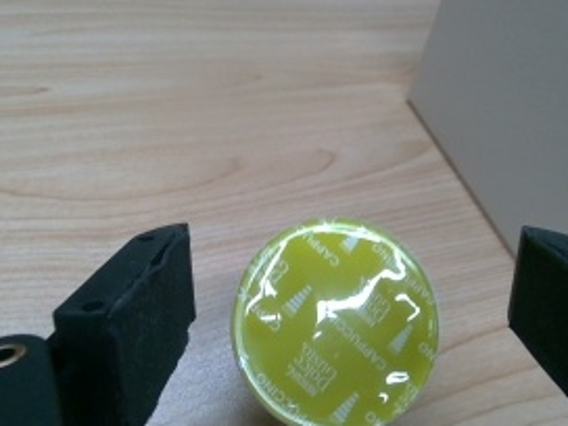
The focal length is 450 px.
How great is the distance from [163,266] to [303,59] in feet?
0.644

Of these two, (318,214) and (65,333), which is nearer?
(65,333)

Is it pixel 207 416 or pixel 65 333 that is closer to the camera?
pixel 65 333

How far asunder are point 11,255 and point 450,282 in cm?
15.0

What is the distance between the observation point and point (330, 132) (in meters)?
0.212

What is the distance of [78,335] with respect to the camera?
2.59 inches

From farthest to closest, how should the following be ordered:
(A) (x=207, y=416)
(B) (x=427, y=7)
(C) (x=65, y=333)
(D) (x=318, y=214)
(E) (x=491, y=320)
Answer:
(B) (x=427, y=7) → (D) (x=318, y=214) → (E) (x=491, y=320) → (A) (x=207, y=416) → (C) (x=65, y=333)

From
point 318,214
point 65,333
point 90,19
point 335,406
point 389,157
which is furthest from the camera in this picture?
point 90,19

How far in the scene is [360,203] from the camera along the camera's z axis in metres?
0.184

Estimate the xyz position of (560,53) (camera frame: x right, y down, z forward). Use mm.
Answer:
(91, -52, 144)

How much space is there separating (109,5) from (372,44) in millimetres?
152

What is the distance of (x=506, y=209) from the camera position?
6.91 inches

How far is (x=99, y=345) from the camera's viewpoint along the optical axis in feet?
0.216

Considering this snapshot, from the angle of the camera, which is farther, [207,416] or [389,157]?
[389,157]

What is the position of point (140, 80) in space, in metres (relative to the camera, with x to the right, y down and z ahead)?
(-0.067, -0.063, 0.220)

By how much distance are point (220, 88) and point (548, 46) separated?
0.462ft

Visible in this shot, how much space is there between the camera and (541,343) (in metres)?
0.084

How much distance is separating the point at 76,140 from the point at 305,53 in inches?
5.21

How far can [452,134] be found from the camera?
204 millimetres

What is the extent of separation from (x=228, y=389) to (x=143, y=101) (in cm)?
13.8

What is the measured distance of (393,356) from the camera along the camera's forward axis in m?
0.103

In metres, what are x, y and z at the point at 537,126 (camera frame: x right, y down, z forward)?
(0.090, -0.031, 0.157)

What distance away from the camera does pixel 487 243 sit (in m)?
0.178
